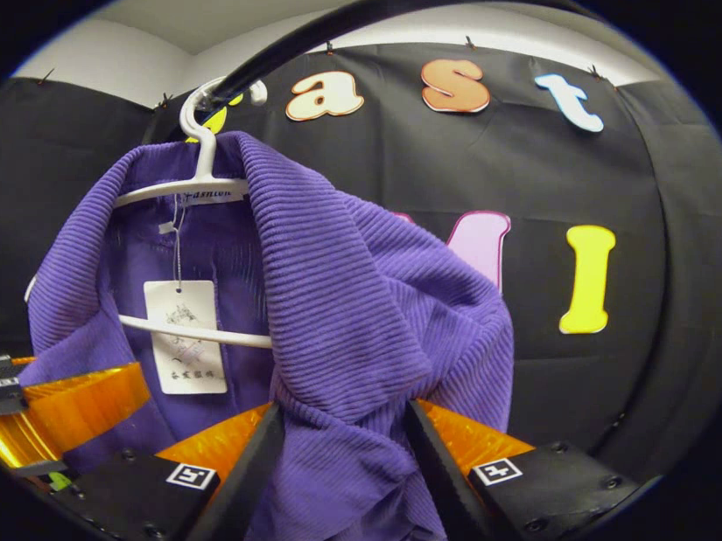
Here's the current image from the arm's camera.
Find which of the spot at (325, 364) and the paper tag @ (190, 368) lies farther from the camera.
The paper tag @ (190, 368).
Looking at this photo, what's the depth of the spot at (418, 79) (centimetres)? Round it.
60 centimetres.
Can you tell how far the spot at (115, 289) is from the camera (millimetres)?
127 millimetres.
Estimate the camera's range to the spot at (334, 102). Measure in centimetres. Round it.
65 centimetres.
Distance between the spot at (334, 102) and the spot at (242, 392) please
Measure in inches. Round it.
31 inches.
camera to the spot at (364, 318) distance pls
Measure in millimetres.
112 millimetres.
